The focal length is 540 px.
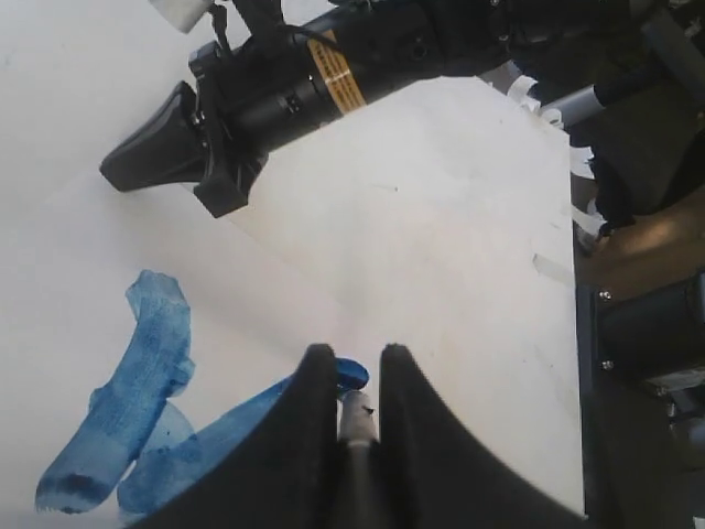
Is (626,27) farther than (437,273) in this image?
No

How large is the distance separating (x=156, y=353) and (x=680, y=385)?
1.429 ft

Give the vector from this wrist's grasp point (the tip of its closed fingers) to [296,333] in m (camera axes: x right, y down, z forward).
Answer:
(-0.039, 0.032, 0.248)

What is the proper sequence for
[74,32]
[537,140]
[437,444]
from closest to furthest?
1. [437,444]
2. [74,32]
3. [537,140]

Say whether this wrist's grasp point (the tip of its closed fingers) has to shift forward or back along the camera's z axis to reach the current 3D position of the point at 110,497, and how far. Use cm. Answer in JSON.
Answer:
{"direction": "forward", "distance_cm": 15.7}

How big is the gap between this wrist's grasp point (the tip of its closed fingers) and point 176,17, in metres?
0.190

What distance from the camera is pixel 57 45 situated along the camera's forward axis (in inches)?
14.68

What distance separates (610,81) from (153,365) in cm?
107.9

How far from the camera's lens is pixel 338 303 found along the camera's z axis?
1.295ft

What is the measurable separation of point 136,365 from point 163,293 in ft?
0.151

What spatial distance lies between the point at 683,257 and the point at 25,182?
249.8 centimetres

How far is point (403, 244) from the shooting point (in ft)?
1.482

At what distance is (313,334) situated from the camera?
0.374 m

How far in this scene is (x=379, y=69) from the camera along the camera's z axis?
0.948ft

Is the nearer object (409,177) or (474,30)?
(474,30)

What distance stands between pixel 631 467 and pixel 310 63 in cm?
41.3

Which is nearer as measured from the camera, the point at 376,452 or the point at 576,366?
the point at 376,452

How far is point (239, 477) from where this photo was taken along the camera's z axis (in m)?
0.069

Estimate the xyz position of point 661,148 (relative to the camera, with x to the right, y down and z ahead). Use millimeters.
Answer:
(745, -219, 1317)

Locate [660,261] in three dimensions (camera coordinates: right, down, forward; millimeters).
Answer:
(1242, 90, 2204)

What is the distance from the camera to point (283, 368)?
35.2 centimetres

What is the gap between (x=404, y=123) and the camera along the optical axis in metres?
0.519

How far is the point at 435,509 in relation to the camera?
6.2 centimetres

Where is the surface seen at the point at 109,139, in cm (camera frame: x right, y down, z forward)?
(-16.0, -6.6, 36.2)

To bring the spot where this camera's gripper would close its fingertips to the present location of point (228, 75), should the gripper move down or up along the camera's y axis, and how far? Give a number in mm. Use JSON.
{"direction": "up", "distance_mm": 118}

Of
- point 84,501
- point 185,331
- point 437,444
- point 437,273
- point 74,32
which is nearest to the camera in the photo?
point 437,444

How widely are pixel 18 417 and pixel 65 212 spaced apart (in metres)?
0.118
